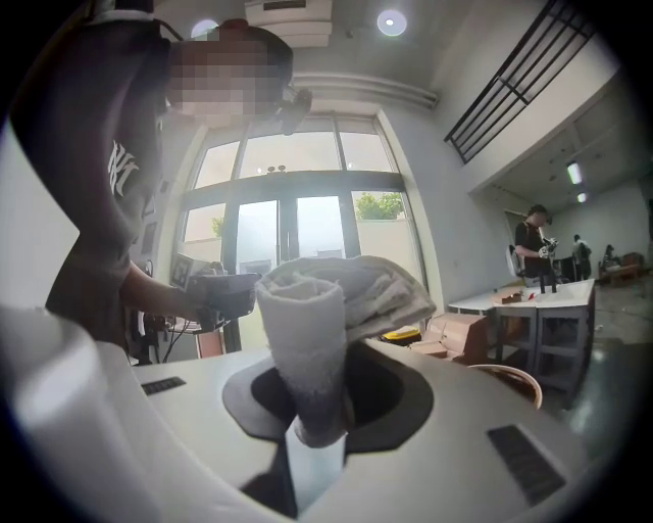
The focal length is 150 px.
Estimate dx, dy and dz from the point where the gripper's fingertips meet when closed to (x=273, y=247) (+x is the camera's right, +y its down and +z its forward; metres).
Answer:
(-0.691, -0.242, 1.733)

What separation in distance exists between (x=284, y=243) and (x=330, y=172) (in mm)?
1246

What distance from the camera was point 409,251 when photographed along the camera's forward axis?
79.34 inches

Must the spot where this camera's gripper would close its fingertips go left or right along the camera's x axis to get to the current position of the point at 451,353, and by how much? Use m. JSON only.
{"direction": "right", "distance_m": 0.910}

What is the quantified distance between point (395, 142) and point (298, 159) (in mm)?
1665

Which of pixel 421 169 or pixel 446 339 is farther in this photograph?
pixel 421 169

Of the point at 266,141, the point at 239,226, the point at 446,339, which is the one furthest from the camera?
the point at 266,141

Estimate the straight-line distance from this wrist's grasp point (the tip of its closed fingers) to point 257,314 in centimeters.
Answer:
188.7

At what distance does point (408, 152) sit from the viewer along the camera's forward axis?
6.537 ft

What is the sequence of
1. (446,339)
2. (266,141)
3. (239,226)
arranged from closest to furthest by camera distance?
(446,339) → (239,226) → (266,141)

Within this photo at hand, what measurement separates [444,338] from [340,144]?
302.4 centimetres

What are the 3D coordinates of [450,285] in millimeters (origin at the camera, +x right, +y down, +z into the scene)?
(1493, 280, 1626)

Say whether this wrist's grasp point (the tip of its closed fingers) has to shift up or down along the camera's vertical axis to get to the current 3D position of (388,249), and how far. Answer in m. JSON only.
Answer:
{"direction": "up", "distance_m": 0.230}

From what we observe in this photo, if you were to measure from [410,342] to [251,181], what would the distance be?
2880 mm

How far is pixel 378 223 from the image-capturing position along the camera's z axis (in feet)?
6.79

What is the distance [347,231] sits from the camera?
1961 millimetres

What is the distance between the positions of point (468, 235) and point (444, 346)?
5.667 ft

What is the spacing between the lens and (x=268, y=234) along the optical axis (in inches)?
73.51

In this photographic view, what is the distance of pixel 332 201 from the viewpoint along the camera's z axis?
203.6cm

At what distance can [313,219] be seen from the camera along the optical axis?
1961mm

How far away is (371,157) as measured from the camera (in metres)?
2.32

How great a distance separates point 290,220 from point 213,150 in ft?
7.55

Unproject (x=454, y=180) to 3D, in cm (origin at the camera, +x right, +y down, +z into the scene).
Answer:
(208.5, -138.9, 198.9)

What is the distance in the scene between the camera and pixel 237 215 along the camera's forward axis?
1875 millimetres

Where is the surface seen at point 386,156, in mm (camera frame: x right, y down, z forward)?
(999, -1901, 2354)

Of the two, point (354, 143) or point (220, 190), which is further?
point (354, 143)
